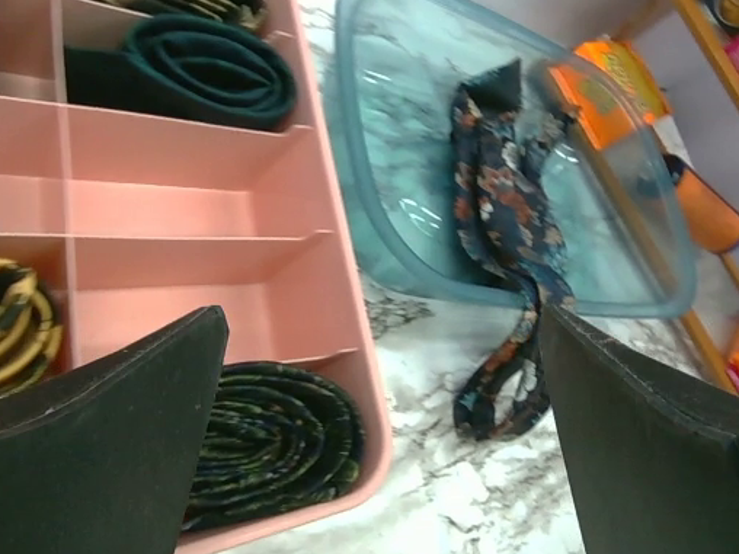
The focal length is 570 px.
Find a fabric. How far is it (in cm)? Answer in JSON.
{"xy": [284, 438], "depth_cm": 24.5}
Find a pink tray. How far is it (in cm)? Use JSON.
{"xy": [147, 218], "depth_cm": 30.7}
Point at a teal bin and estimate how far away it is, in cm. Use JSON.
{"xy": [409, 38], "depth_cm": 51.8}
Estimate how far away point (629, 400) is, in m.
0.091
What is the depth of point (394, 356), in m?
0.373
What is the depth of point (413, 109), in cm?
48.2
